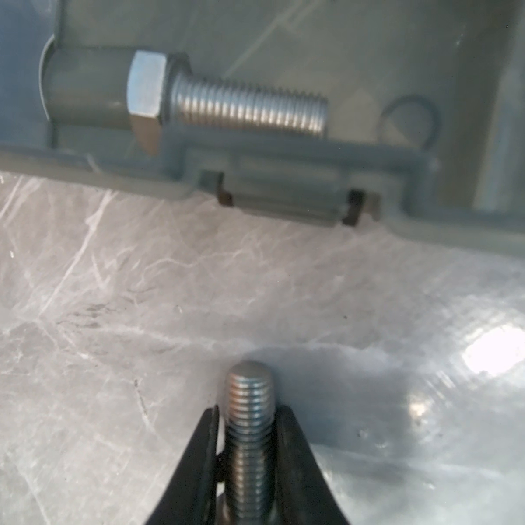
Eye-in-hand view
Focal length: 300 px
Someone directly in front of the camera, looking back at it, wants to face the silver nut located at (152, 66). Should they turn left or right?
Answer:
right
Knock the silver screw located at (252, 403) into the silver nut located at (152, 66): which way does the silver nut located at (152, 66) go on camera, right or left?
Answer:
left
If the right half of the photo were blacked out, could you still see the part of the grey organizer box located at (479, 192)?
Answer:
no
